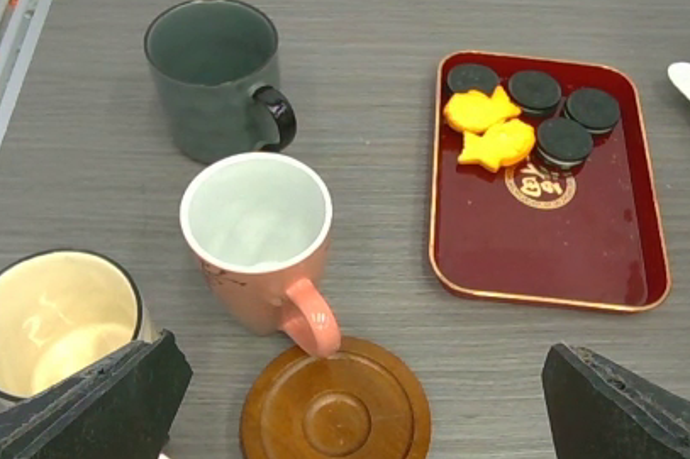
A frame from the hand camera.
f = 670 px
Which way should the gripper move sideways to back away from the dark green mug at (211, 48), right or left, from the camera's view?
[A] right [B] left
A
Placing cropped thumbnails of the cream mug at (56, 310) and the pink mug at (256, 212) side by side in their original left-to-right order, which would be at the left end, the cream mug at (56, 310) or the pink mug at (256, 212)?
[A] the cream mug [B] the pink mug
A
Should I tell a person facing the camera to turn to their right from the dark green mug at (211, 48) to find the cream mug at (56, 310)?
[A] no [B] yes
B
After spinning the image a full circle, would the dark red tray at (534, 234) lie left or right of centre?
[A] left [B] right
B
Using clock directions with 12 straight ahead, is the dark red tray at (534, 234) nearer 3 o'clock or 9 o'clock for someone behind the camera facing the same way?
[A] 9 o'clock [B] 3 o'clock
B
